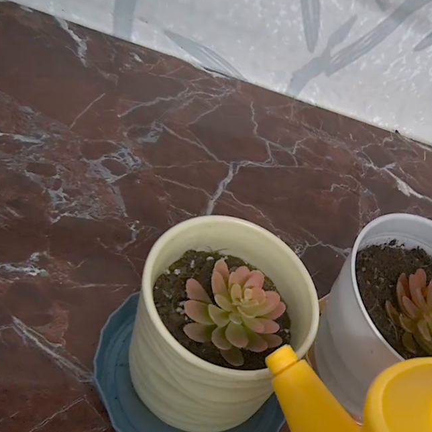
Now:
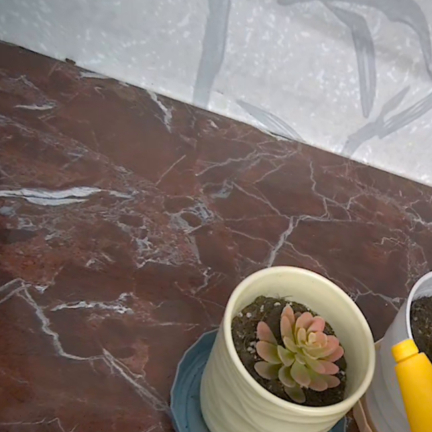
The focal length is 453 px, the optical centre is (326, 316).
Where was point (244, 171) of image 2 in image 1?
[175, 112]
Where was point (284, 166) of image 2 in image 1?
[221, 107]
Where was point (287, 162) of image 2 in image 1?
[225, 102]
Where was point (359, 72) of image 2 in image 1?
out of view
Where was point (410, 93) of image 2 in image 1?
[358, 24]
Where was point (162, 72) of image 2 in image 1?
out of view
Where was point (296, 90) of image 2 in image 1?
[232, 19]
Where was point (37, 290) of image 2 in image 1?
out of view
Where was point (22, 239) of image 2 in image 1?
out of view
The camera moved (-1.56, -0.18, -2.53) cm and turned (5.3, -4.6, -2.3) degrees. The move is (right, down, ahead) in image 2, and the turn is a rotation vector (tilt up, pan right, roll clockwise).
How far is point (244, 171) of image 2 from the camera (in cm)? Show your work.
Same point in image 1: (175, 112)
Lens distortion: small, but non-square pixels can throw off triangulation
Depth by eye ≈ 50.6 cm
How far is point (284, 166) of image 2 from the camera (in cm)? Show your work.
Same point in image 1: (221, 107)
Lens distortion: small, but non-square pixels can throw off triangulation
Depth by eye ≈ 53.8 cm
